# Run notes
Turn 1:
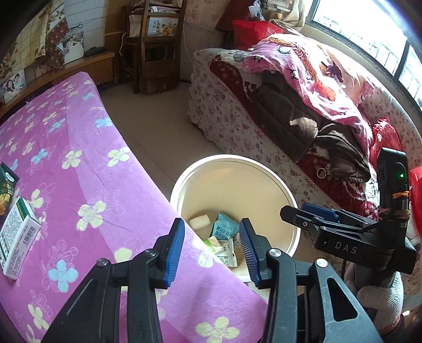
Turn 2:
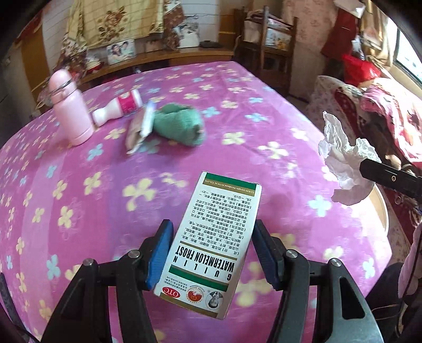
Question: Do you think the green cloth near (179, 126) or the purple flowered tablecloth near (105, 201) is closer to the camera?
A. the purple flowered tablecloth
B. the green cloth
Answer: A

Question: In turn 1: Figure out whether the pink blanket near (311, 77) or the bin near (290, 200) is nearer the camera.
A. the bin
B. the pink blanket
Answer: A

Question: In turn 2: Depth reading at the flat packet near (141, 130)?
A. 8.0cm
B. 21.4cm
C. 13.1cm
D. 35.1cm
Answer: B

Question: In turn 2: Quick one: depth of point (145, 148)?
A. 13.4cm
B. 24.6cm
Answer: B

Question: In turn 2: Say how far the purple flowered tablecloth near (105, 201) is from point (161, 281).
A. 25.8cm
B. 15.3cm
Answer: B

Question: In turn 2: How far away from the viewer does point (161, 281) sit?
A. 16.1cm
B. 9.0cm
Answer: B

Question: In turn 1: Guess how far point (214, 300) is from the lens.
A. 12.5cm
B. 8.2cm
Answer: A

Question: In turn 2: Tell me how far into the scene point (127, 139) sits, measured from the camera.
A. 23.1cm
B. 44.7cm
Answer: A

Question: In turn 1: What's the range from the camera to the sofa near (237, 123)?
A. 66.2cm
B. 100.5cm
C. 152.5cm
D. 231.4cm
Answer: A

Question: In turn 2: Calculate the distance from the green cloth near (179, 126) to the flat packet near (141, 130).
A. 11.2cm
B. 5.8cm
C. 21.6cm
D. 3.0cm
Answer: B

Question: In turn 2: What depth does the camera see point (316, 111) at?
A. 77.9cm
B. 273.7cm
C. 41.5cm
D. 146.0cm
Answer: A

